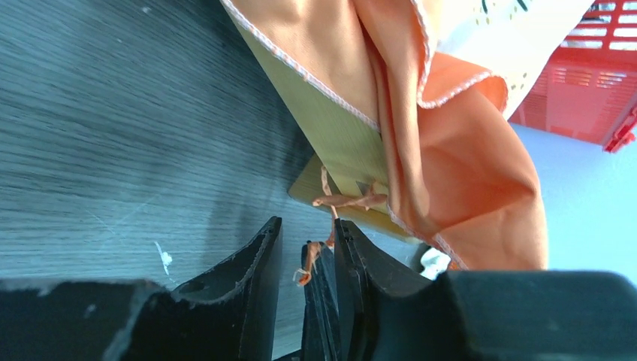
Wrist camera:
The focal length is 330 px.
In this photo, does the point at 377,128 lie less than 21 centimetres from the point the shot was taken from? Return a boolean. true
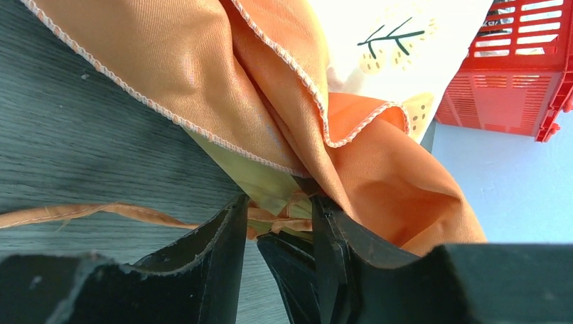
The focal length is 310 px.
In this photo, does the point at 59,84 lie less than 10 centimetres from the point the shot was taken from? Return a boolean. false
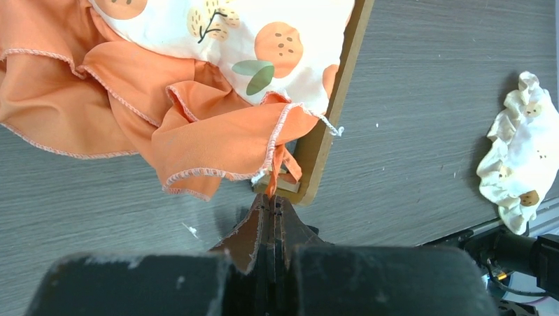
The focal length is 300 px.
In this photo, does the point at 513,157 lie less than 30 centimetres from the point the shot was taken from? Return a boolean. false
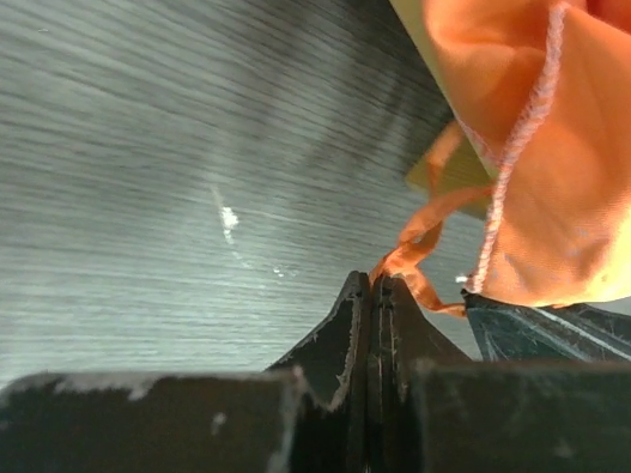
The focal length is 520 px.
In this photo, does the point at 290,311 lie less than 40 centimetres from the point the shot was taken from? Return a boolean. true
